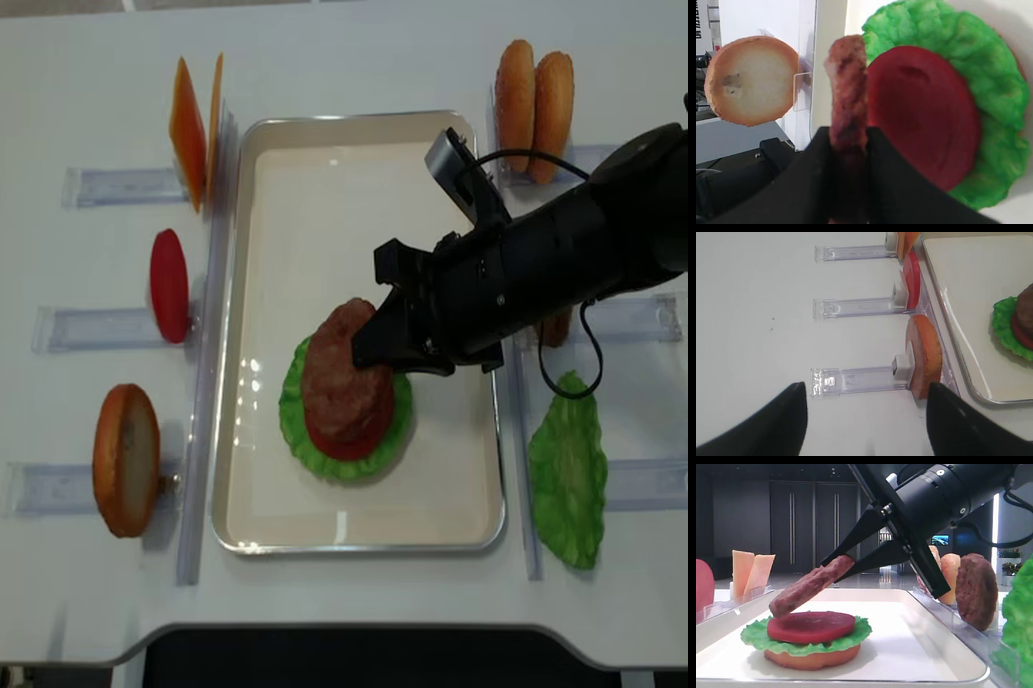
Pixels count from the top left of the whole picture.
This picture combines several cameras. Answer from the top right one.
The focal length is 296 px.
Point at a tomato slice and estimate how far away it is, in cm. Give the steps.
Position in the image: (920, 113)
Endpoints: (873, 62), (975, 155)
Size in pixels = sqrt((975 - 873)**2 + (155 - 62)**2) = 138 px
Real size ~ 7.4 cm
Distance = focal length * real size / size in pixels = 296 * 7.4 / 138 = 15.9 cm
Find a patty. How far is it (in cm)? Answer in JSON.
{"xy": [847, 86], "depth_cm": 10.1}
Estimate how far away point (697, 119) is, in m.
0.932
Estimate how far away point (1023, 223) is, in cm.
14.6
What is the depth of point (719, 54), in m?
0.270
